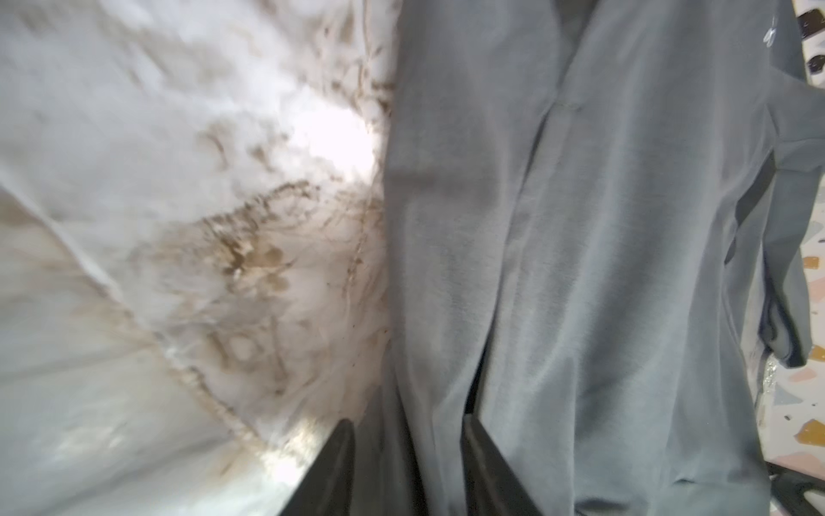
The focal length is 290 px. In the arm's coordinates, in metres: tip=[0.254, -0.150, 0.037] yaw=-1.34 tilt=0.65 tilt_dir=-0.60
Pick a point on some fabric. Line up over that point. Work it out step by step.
Fabric: pixel (571, 173)
Where the gripper would land: (364, 397)
Error right in the picture ≈ 0.072 m
Error up in the picture ≈ 0.087 m
Picture right, in the arm's axes = (cos(yaw), sin(yaw)) = (cos(-1.34), sin(-1.34)) = (0.229, -0.973)
Picture up, in the arm's axes = (-sin(yaw), cos(yaw)) = (0.973, 0.229)
Move = error right × picture right + error up × picture up = 0.072 × (0.229, -0.973) + 0.087 × (0.973, 0.229) = (0.101, -0.050) m
Target = tip + move = (0.254, -0.150) + (0.101, -0.050) = (0.355, -0.200) m
Distance to move = √(0.101² + (-0.050)²) = 0.113 m
Lined up to begin with (within 0.02 m)? 0.113 ≥ 0.02, so no
